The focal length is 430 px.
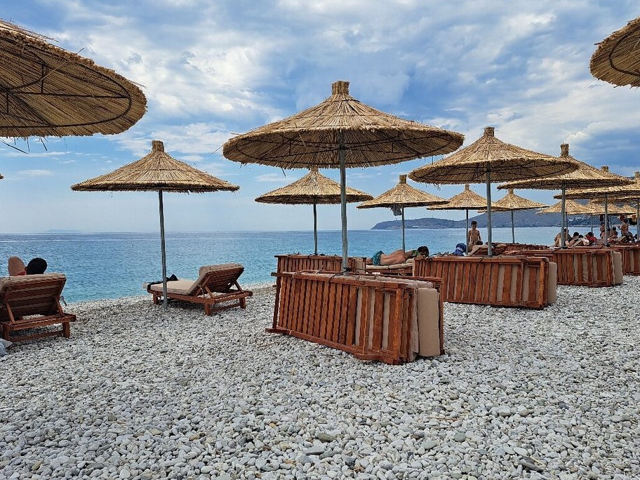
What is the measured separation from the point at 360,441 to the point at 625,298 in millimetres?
7827

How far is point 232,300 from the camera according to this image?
8.54 metres

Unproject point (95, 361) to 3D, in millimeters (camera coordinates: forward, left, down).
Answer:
(4958, 2605, 1411)

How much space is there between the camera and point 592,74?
3.31m

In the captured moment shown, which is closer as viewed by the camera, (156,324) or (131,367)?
(131,367)

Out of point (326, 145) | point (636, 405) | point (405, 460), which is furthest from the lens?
point (326, 145)

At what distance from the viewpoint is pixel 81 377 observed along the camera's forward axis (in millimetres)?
4409

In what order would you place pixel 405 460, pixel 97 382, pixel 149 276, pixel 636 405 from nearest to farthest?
pixel 405 460, pixel 636 405, pixel 97 382, pixel 149 276

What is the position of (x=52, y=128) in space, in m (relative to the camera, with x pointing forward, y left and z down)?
(3.18, 1.97, -0.82)

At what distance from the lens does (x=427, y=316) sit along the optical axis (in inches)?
183

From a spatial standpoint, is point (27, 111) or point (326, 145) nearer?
point (27, 111)

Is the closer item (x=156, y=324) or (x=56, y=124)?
(x=56, y=124)

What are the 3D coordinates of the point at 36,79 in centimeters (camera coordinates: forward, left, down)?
(242, 158, -89)

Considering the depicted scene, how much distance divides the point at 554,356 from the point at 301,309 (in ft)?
9.98

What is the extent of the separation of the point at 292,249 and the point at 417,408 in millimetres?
64301

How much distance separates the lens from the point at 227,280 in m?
8.19

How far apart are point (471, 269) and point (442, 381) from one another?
4389 mm

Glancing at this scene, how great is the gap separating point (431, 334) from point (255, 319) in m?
3.34

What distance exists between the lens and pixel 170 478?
8.31ft

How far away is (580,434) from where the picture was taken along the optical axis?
114 inches

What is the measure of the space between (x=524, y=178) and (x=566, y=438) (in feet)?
23.0

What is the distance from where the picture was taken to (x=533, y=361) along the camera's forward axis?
14.7 ft

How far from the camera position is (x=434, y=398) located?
357 centimetres
